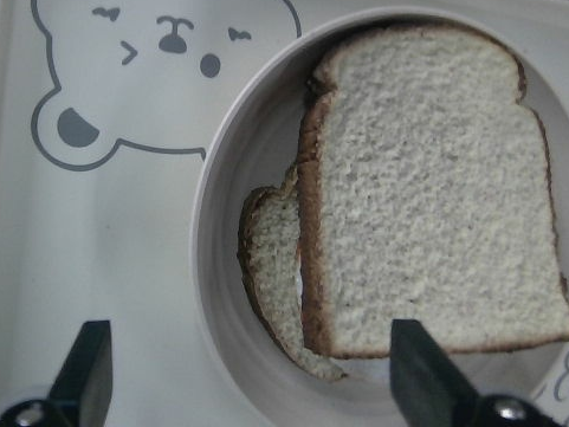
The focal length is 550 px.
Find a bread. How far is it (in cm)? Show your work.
Location: (427, 217)
Edges: (298, 195), (549, 182)
Span in pixels = √((549 - 298)² + (195 - 182)²) = 251 px
Physical span ≈ 10.6 cm
Depth = focal length × physical span / span in pixels = 550 × 10.6 / 251 = 23.2 cm
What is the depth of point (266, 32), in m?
0.240
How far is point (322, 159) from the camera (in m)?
0.216
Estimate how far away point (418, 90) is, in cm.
22.3
